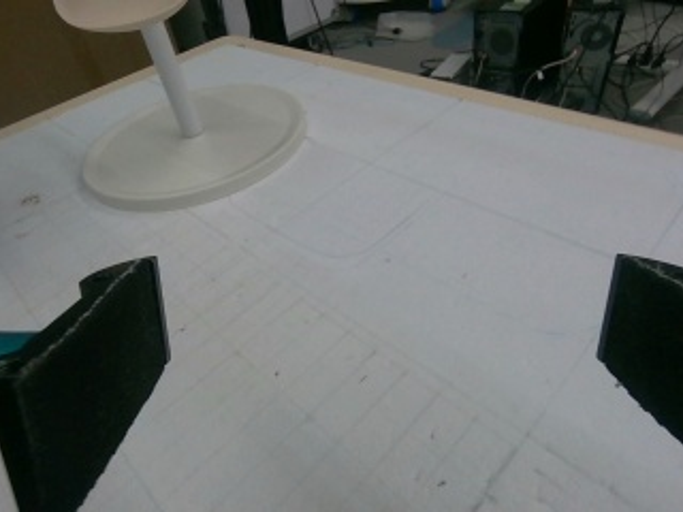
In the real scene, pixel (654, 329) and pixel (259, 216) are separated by 29 cm, point to point.
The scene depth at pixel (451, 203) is 32 cm.
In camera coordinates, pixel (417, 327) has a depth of 25 cm.
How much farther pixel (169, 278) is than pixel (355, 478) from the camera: 11 cm.
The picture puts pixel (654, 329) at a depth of 8 cm.
